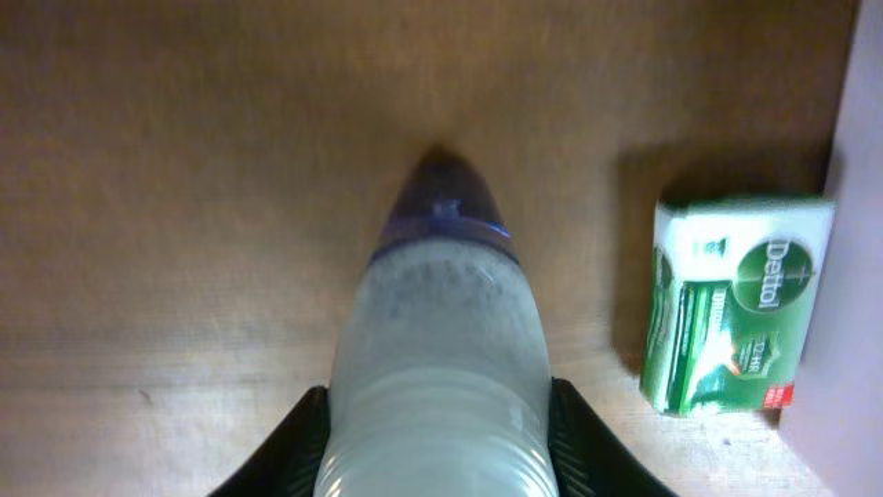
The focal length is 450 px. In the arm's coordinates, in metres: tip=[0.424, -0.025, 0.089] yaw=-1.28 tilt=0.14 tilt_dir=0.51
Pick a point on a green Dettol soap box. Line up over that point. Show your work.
Green Dettol soap box: pixel (737, 247)
Going straight down, the gripper lands at: (449, 256)
Offset right in the picture ≈ 0.101 m
Offset up in the picture ≈ 0.015 m
Picture right, in the arm's axes = (cos(yaw), sin(yaw)) = (cos(-1.28), sin(-1.28)) = (0.287, -0.958)
Picture up, in the arm's axes = (-sin(yaw), cos(yaw)) = (0.958, 0.287)
Move = offset right × picture right + offset up × picture up = 0.101 × (0.287, -0.958) + 0.015 × (0.958, 0.287) = (0.043, -0.092) m
Target = tip + move = (0.424, -0.025) + (0.043, -0.092) = (0.467, -0.117) m
Distance to move = √(0.043² + (-0.092)²) = 0.102 m
Already lined up (within 0.02 m)? 0.102 ≥ 0.02, so no
